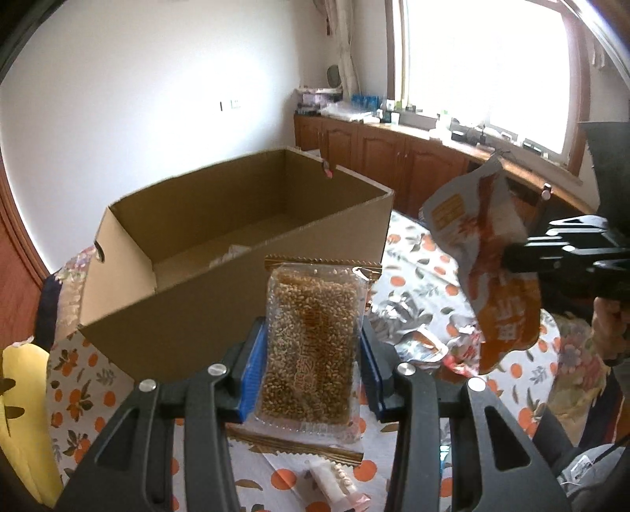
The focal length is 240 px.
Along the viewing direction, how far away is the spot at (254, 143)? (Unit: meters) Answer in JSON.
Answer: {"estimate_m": 1.884}
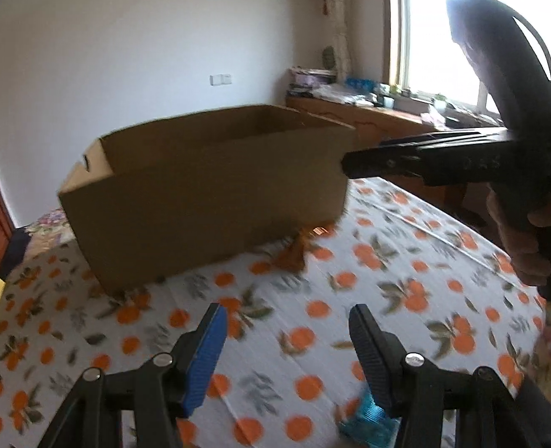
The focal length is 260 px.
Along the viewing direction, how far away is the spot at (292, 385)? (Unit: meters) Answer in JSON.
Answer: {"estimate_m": 0.156}
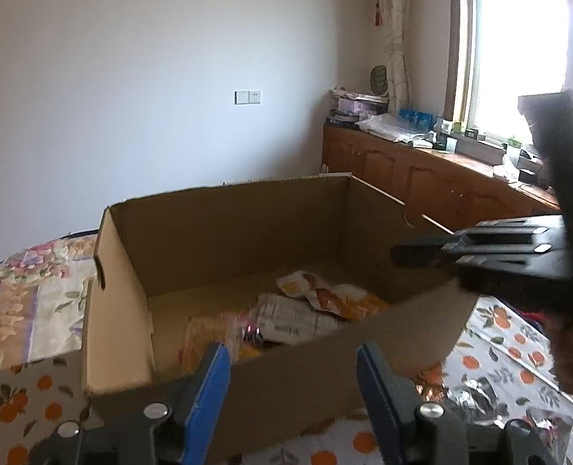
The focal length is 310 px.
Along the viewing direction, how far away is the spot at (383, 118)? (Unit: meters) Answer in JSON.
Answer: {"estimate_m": 1.837}
